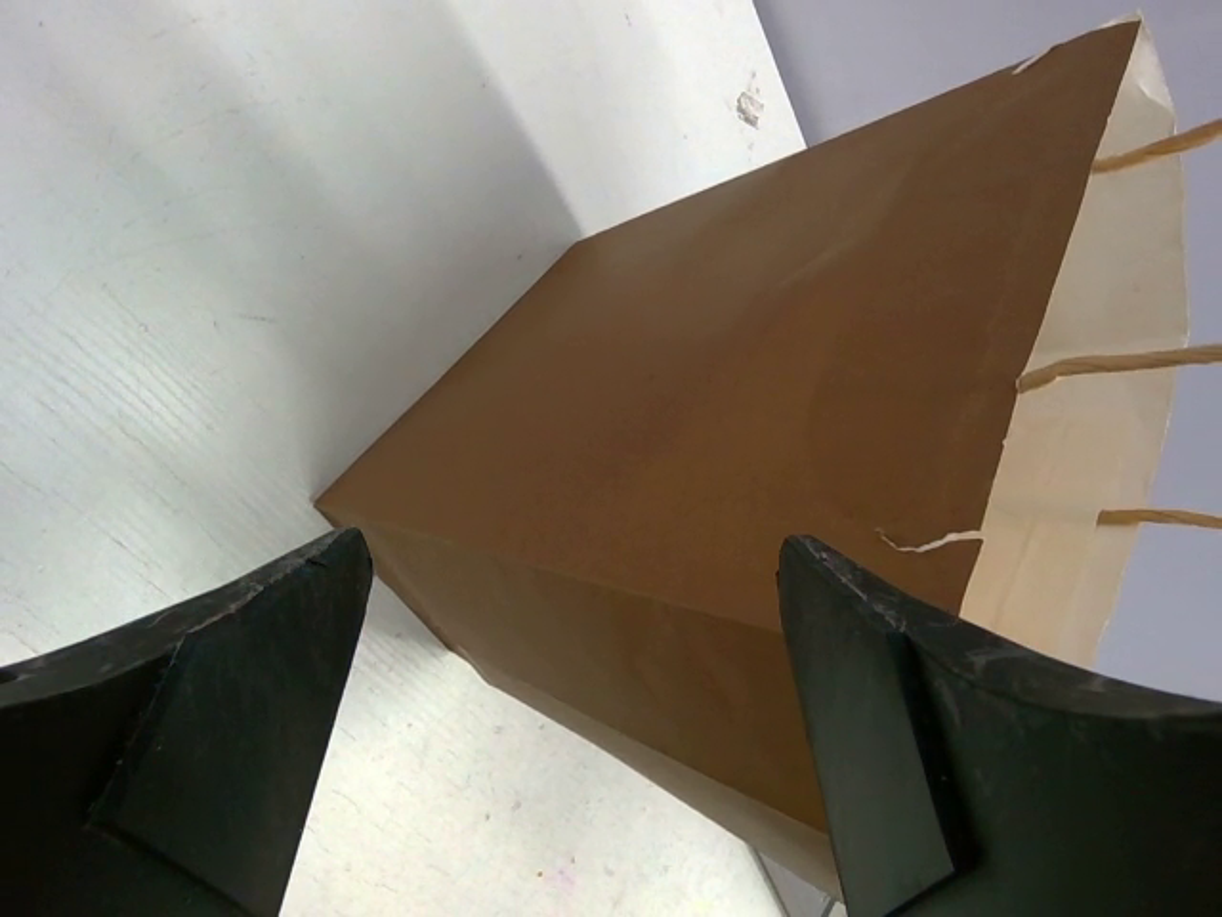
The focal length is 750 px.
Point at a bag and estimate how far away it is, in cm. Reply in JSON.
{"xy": [791, 352], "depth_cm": 21.7}
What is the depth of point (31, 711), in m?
0.06
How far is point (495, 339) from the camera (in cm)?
36.9
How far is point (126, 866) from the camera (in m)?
0.08
